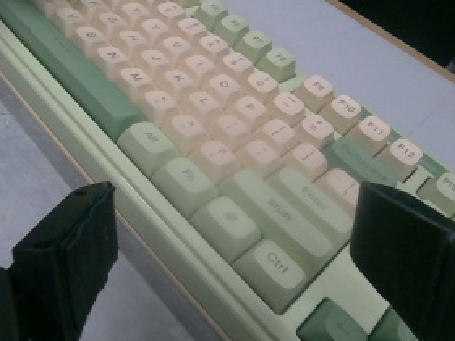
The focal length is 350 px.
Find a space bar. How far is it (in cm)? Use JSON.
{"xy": [106, 104], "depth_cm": 15.0}
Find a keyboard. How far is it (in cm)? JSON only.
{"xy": [237, 149], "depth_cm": 15.8}
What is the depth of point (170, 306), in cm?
13.3
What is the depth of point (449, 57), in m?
1.376
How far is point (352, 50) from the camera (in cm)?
33.9
